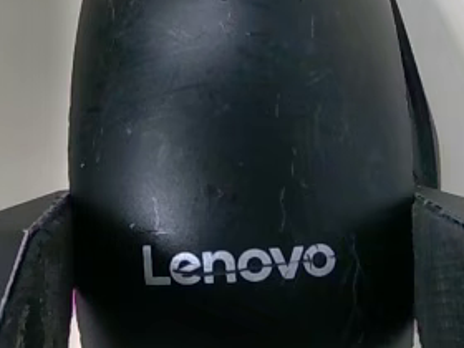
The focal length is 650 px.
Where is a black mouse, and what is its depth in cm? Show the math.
Location: (244, 136)
Endpoints: (70, 168), (411, 168)
Span in the image = 411 - 70 = 341 px
True span ≈ 5.2 cm
Distance = focal length · true span / span in the image = 650 · 5.2 / 341 = 9.9 cm
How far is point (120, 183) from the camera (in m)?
0.093
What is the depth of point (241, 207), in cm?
8.7
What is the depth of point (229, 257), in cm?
8.6
